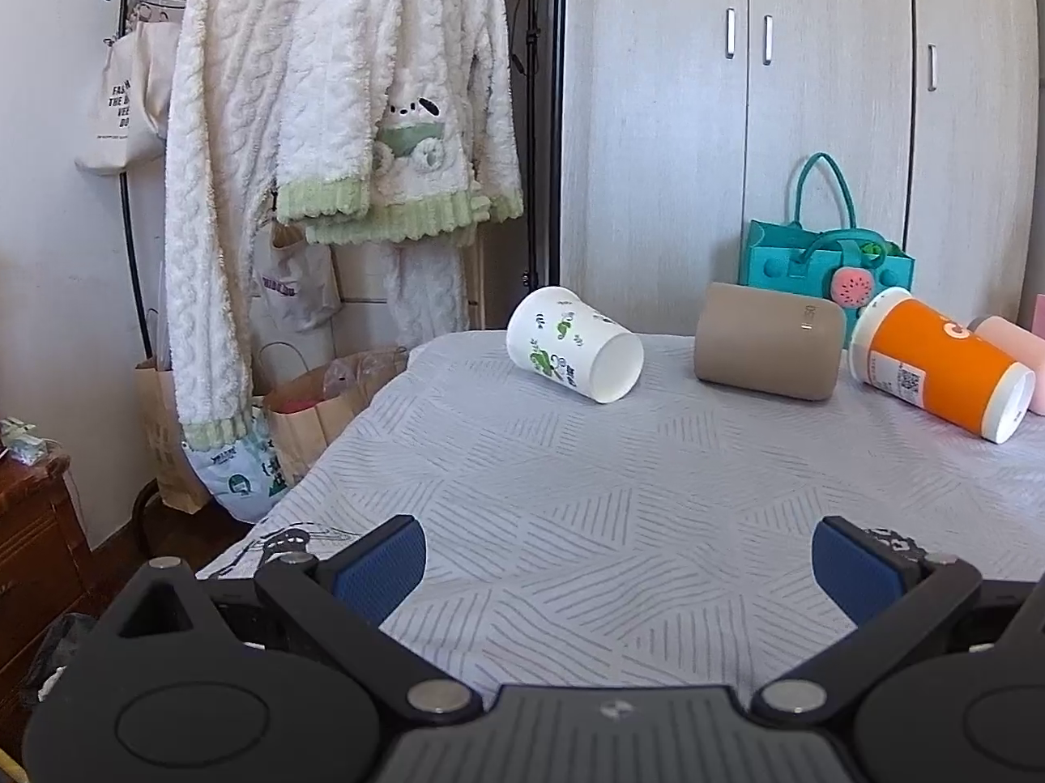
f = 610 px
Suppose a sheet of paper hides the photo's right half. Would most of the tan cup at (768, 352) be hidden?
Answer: yes
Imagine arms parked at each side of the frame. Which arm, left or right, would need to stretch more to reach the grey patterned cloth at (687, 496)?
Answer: left
